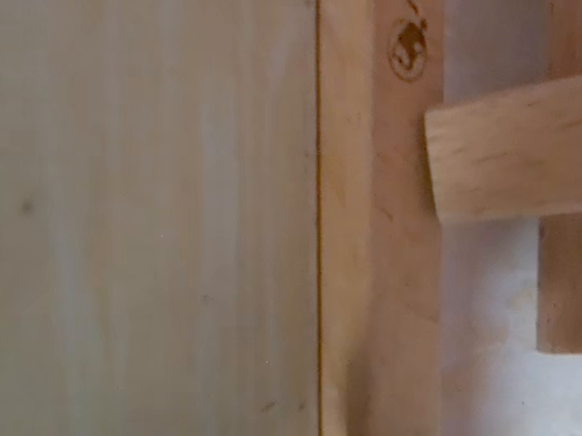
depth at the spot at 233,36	100 millimeters
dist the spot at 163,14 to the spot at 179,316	47 millimeters
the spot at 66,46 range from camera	79 millimeters
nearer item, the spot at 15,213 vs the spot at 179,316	the spot at 15,213
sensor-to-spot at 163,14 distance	91 millimeters
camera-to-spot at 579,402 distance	133 millimeters
